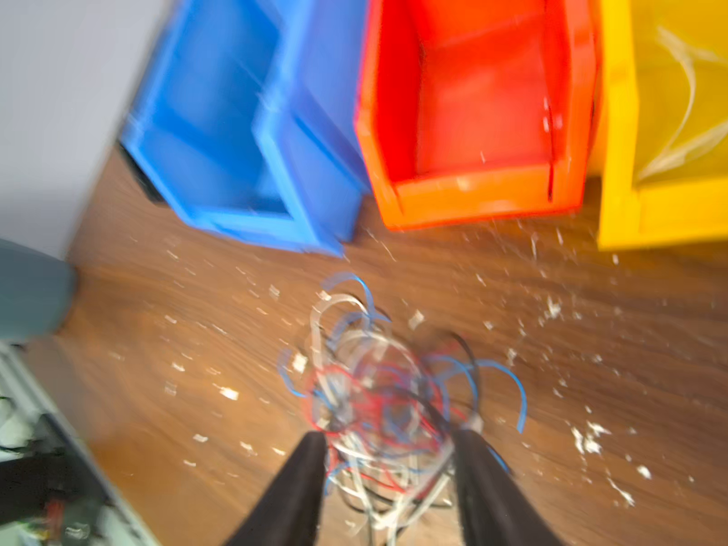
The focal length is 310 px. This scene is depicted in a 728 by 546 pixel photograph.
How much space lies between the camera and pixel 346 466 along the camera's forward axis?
218 millimetres

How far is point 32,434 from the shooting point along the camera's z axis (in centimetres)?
40.1

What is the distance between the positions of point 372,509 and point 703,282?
0.236 metres

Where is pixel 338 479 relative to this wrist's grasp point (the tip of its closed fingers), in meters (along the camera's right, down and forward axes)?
(-0.023, 0.087, 0.125)

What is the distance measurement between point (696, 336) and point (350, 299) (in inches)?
8.38

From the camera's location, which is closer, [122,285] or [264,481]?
[264,481]

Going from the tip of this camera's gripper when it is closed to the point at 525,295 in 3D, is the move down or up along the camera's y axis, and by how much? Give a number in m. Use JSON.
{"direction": "up", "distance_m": 0.037}

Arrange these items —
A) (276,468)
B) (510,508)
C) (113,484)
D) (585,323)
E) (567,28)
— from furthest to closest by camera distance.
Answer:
(113,484) → (276,468) → (585,323) → (567,28) → (510,508)

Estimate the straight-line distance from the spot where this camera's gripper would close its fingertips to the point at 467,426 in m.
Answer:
0.123

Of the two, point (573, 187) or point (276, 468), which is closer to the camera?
point (573, 187)

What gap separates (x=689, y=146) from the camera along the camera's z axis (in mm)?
175

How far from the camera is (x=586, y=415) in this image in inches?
6.63

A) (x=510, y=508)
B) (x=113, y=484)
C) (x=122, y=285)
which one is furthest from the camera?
(x=122, y=285)

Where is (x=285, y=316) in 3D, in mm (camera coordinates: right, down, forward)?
(-69, 37, 279)

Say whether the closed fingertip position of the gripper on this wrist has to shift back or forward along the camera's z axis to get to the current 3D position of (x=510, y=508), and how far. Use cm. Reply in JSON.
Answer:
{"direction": "back", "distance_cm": 3.5}

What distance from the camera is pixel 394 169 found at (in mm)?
221

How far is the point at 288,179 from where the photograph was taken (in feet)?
0.601

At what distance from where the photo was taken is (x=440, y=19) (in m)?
0.258

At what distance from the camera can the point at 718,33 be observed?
0.182 m

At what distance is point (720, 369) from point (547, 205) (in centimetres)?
11.6

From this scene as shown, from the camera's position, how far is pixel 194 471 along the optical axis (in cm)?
28.1

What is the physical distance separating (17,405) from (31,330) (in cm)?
9.6

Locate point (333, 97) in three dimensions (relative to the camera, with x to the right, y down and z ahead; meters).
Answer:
(-0.020, -0.110, 0.207)

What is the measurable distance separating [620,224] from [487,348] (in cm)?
9.8

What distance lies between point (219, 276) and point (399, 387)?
0.225m

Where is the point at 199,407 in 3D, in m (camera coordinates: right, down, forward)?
(-0.157, 0.120, 0.297)
